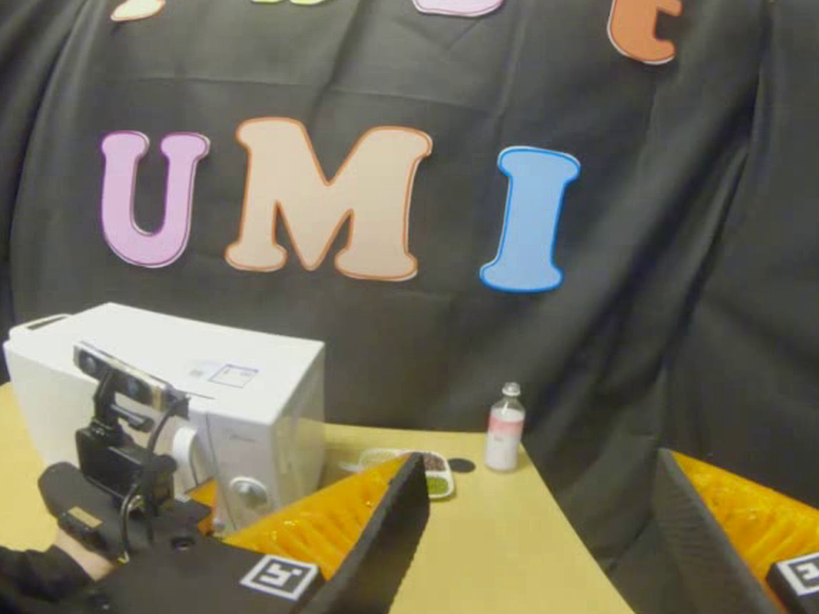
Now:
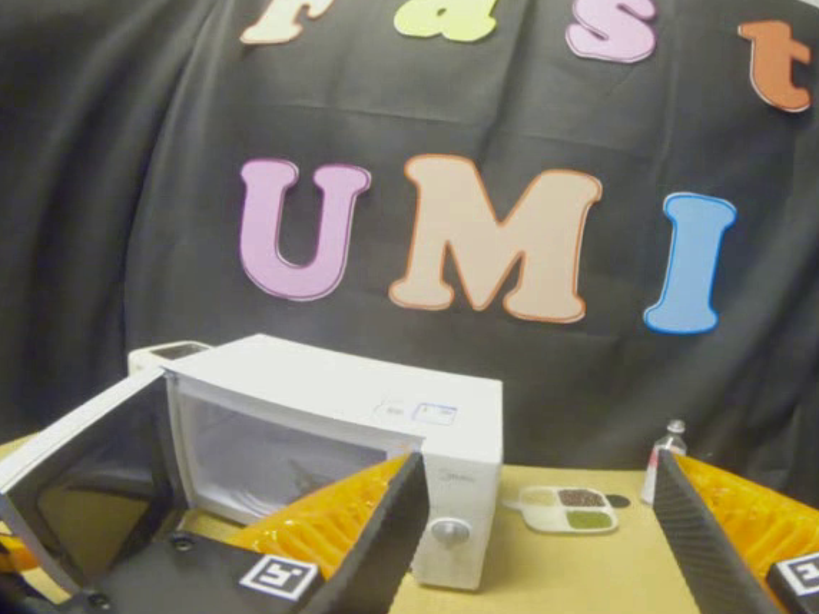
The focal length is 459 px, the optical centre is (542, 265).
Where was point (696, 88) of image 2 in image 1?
[545, 40]
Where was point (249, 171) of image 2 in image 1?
[108, 144]
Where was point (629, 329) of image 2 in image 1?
[465, 287]
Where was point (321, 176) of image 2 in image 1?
[167, 145]
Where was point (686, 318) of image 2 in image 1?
[526, 276]
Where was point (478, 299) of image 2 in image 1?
[310, 259]
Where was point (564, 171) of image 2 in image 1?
[394, 127]
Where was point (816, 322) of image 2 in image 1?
[675, 282]
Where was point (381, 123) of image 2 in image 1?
[224, 90]
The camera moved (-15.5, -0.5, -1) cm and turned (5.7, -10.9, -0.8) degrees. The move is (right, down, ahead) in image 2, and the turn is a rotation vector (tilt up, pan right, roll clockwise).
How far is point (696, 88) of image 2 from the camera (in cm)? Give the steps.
Same point in image 1: (545, 40)
Lens distortion: too large to triangulate
Depth by eye ~ 87.5 cm
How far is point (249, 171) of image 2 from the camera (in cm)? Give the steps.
Same point in image 1: (108, 144)
Lens distortion: too large to triangulate
Depth by eye ~ 77.0 cm
